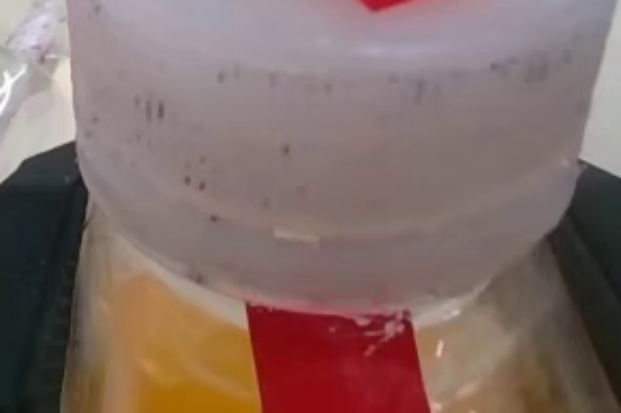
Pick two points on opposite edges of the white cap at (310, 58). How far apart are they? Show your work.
Real size ≈ 3.7 cm
Endpoints: (76, 58), (600, 58)
Size in the image = 600 - 76 = 524 px
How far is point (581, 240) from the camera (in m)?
0.07
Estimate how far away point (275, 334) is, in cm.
6.1
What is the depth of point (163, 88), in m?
0.06
